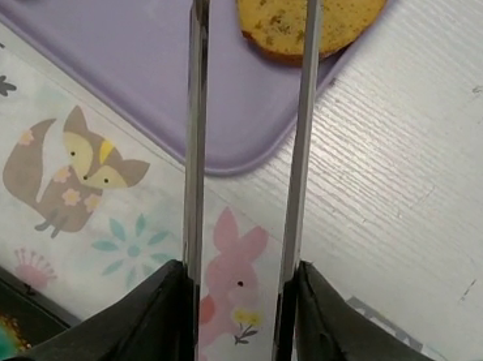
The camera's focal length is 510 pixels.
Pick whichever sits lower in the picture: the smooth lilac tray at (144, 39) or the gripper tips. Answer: the gripper tips
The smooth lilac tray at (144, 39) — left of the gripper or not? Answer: yep
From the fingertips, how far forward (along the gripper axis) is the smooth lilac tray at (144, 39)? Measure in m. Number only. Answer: 0.148
